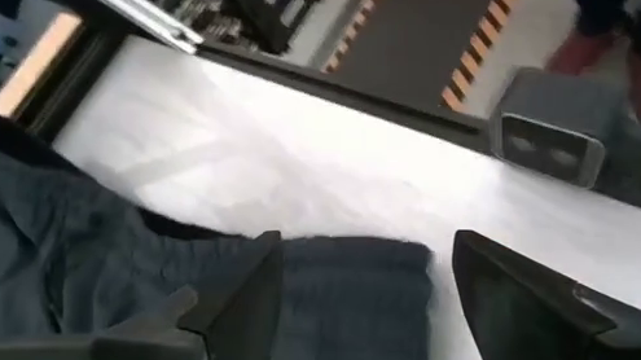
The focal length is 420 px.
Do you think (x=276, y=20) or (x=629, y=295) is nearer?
(x=629, y=295)

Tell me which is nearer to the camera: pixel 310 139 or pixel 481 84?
pixel 310 139

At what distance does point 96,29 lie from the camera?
16.82 inches

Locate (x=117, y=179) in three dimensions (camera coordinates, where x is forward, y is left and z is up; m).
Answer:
(0.354, 0.170, 0.001)

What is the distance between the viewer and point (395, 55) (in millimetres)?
1316

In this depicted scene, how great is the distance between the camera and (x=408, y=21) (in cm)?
135.2

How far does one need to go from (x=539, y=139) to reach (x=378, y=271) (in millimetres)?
98

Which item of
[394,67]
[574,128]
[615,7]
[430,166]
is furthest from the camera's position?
[394,67]

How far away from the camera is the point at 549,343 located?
0.066 m

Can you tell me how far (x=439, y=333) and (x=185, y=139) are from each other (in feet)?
0.781

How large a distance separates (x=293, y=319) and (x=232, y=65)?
0.717ft

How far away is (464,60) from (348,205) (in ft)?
3.581

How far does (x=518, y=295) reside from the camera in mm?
75

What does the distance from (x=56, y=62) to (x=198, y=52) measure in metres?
0.179

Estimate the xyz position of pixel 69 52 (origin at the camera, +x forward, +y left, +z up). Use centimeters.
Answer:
(43.7, 26.1, 13.3)

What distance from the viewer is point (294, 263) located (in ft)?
0.767

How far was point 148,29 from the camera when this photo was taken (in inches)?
15.03

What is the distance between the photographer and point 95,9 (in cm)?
40.1

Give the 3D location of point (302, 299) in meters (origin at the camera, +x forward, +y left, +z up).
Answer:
(0.222, 0.010, -0.063)

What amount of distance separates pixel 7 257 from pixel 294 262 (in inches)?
9.79

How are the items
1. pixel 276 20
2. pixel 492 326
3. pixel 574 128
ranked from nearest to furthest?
1. pixel 492 326
2. pixel 574 128
3. pixel 276 20

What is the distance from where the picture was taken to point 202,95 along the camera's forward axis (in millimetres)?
348

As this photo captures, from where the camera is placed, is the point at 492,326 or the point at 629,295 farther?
the point at 629,295
